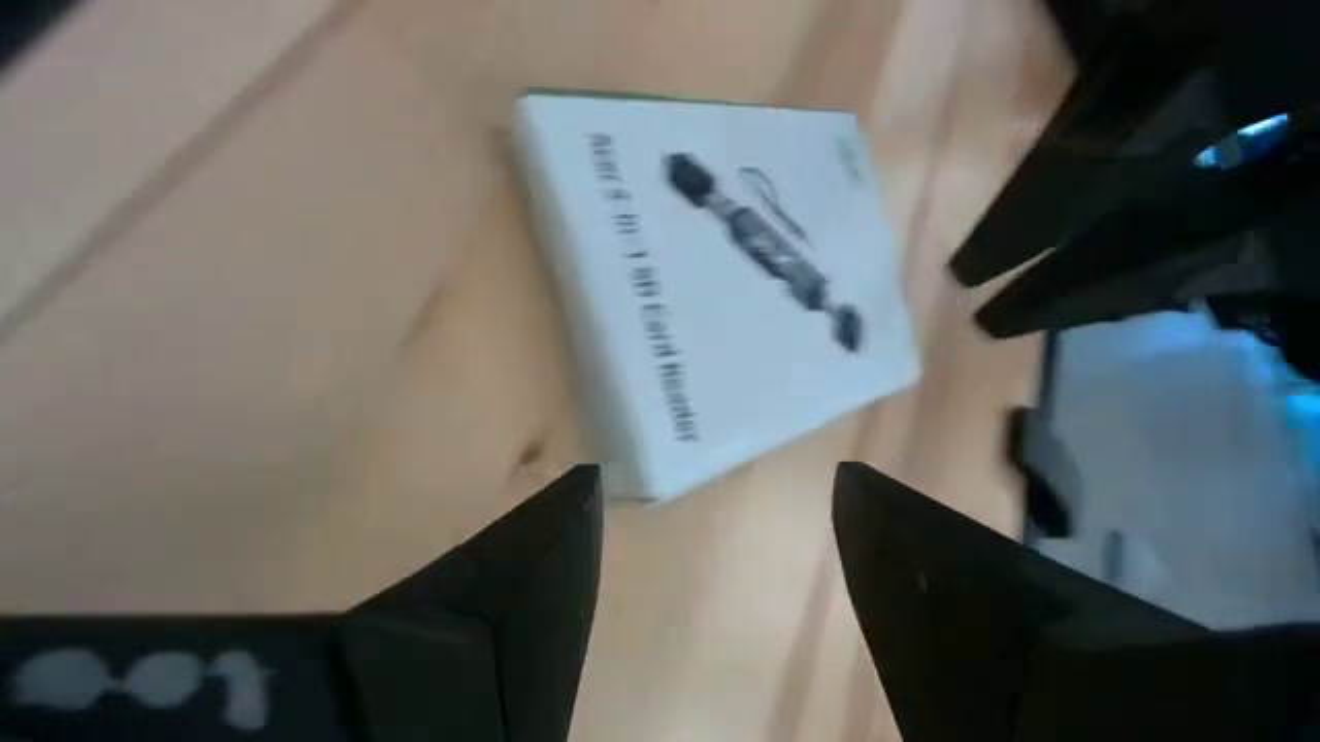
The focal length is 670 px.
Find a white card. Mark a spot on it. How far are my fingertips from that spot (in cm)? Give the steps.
Where the fingertips would meet: pixel (727, 494), depth ≈ 11.0 cm
White card: pixel (712, 279), depth ≈ 15.4 cm
Forward = object depth − fingertip depth = 15.4 − 11.0 = 4.4 cm
Right of the fingertips ≈ 0.1 cm
Down from the fingertips ≈ -4.2 cm
Distance = √(forward² + right² + down²) = √(4.4² + 0.1² + (-4.2)²) = 6.1 cm
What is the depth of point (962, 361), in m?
0.27
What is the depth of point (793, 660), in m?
0.18
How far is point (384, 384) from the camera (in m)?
0.12
